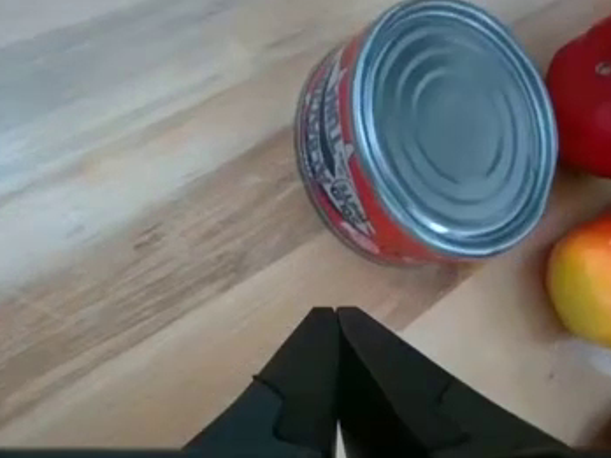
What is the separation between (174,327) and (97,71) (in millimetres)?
76

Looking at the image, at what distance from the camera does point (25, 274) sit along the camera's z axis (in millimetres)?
144

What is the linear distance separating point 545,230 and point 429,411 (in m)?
0.191

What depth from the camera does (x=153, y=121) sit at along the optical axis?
16.5 centimetres

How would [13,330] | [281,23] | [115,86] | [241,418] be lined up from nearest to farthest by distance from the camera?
[241,418] → [13,330] → [115,86] → [281,23]

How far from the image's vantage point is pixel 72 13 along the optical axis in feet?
0.519

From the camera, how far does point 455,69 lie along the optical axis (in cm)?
17.4

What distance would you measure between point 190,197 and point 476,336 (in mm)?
118

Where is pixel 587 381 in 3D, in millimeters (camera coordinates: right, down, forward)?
(116, 63, 236)

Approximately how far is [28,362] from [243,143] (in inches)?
3.42

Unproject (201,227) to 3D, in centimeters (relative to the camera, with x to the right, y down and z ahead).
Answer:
(-3.1, 0.0, 16.8)

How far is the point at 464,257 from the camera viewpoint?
0.168 m

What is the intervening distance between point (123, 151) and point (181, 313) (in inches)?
1.92

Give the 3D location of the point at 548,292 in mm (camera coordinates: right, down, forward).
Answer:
(91, 24, 214)

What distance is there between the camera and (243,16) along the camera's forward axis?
184 mm

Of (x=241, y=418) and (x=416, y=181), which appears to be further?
(x=416, y=181)

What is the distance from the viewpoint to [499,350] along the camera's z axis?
21.6 centimetres

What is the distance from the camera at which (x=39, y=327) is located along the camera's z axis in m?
0.144

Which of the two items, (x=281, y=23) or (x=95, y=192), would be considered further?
(x=281, y=23)

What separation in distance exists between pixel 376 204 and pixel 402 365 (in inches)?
3.38

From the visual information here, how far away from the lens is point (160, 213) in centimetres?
16.3

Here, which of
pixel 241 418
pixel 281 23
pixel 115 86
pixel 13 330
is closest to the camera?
pixel 241 418

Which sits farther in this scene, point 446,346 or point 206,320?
point 446,346
